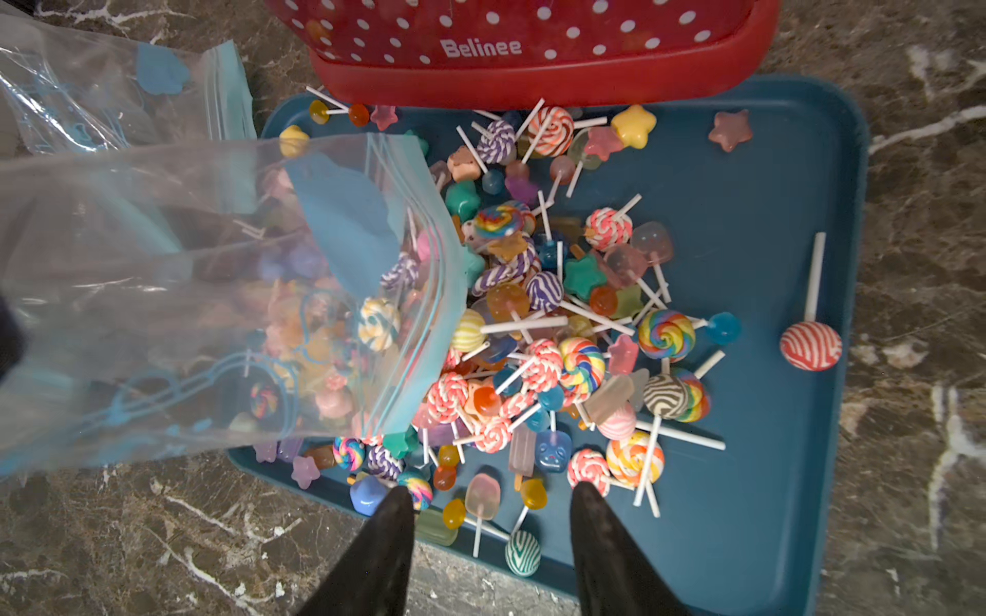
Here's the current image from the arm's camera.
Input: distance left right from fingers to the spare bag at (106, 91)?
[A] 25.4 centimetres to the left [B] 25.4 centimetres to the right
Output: [A]
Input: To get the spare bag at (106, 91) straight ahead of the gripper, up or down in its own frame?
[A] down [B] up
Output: [B]
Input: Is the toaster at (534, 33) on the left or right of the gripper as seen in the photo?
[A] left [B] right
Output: [B]
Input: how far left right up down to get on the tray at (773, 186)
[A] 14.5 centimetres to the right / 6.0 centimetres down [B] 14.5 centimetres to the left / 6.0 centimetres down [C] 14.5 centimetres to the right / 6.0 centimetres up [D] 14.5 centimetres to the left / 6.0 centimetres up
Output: [C]
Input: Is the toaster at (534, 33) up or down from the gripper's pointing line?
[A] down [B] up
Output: [B]
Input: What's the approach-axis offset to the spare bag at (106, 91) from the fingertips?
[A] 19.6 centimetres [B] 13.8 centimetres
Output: [A]
